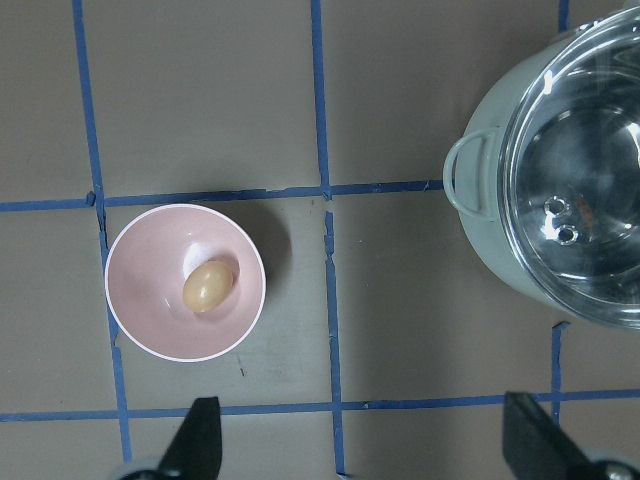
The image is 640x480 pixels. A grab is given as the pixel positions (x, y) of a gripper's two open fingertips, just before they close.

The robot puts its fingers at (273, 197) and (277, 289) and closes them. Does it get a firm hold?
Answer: No

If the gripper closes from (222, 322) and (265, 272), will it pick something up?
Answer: No

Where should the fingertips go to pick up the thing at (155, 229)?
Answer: [[149, 205], [202, 276]]

